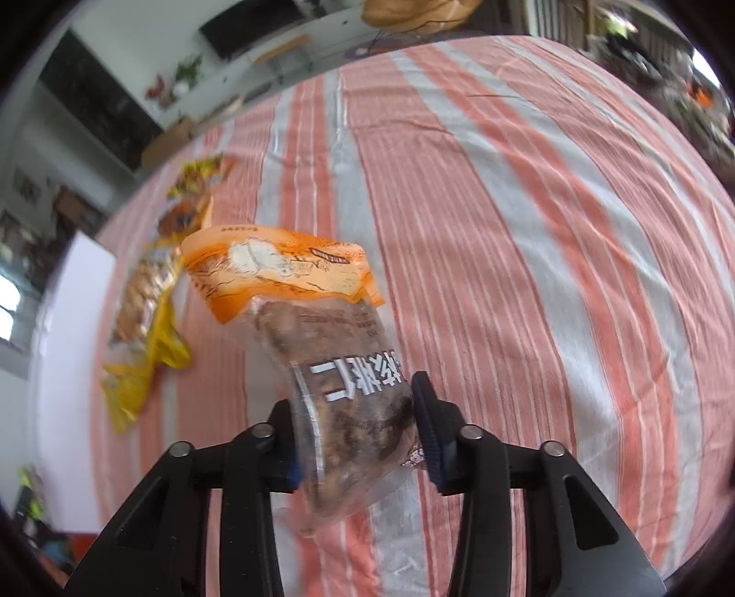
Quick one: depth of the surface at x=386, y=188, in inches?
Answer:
roughly 7.6 inches
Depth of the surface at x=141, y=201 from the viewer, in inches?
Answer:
roughly 16.4 inches
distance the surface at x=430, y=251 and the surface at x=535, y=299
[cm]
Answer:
roughly 6.6 centimetres
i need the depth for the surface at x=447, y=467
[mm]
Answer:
roughly 68 millimetres
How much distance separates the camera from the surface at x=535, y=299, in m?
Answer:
roughly 0.130 metres
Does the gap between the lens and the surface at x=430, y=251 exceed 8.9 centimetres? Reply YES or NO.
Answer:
YES
